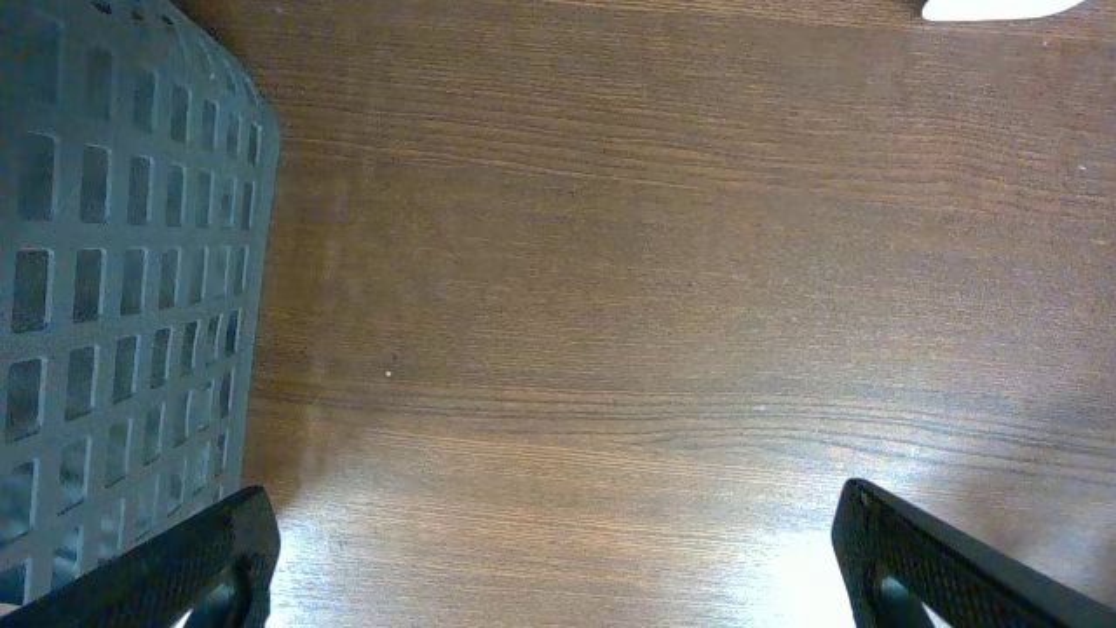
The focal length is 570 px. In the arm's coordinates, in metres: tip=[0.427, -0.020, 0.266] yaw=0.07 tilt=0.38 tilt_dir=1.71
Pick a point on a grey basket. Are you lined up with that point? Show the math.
Grey basket: at (142, 129)
Going straight down, the gripper lands at: (569, 333)
Error right in the image: about -0.171 m
Error up in the image: about 0.094 m
Image right, in the arm's axes = (cos(yaw), sin(yaw)) = (cos(0.07), sin(0.07)) = (0.998, 0.070)
Image up, in the arm's axes = (-sin(yaw), cos(yaw)) = (-0.070, 0.998)
Move = error right * image right + error up * image up = -0.171 * (0.998, 0.070) + 0.094 * (-0.070, 0.998) = (-0.177, 0.082) m
Target = tip + move = (0.427, -0.020) + (-0.177, 0.082) = (0.250, 0.062) m
Length of the move = sqrt((-0.177)^2 + 0.082^2) = 0.195 m
Lined up (within 0.02 m)? 0.195 >= 0.02, so no
